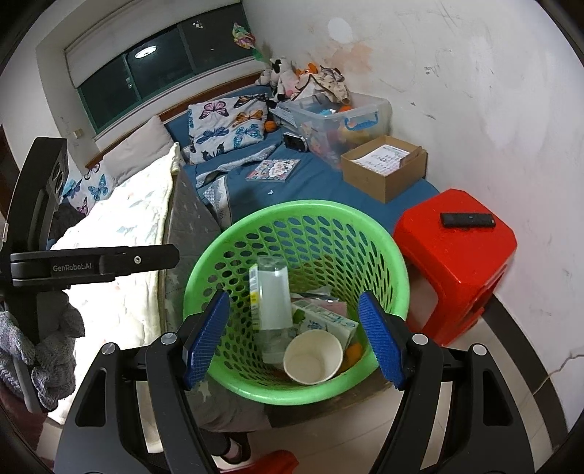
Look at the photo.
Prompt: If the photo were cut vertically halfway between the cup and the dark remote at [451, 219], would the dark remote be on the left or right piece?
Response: right

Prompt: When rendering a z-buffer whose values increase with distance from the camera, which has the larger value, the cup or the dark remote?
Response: the dark remote

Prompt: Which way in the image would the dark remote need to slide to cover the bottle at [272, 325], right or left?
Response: left

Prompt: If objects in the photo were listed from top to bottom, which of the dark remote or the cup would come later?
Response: the cup

